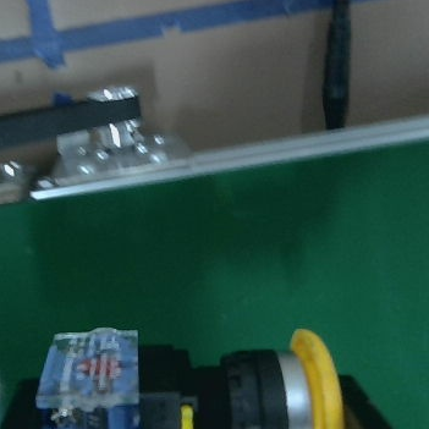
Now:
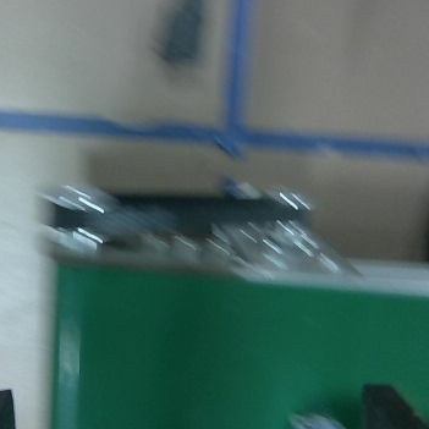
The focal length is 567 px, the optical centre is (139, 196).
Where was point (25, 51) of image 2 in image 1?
out of view
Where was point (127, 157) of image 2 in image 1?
out of view
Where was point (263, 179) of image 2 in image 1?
[104, 87]
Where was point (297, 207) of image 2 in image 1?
[118, 101]
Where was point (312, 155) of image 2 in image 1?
[155, 43]
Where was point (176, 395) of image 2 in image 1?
[9, 367]
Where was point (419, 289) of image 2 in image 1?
[280, 163]
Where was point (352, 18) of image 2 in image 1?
out of view
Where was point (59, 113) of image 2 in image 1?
out of view
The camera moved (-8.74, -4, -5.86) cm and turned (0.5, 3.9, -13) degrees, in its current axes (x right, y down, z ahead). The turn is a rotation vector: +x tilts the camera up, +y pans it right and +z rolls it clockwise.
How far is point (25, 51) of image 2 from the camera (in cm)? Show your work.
In image 1: out of view, so can't triangulate
Depth ≈ 28.0 cm
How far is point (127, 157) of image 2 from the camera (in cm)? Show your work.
In image 1: out of view, so can't triangulate
Depth ≈ 29.6 cm
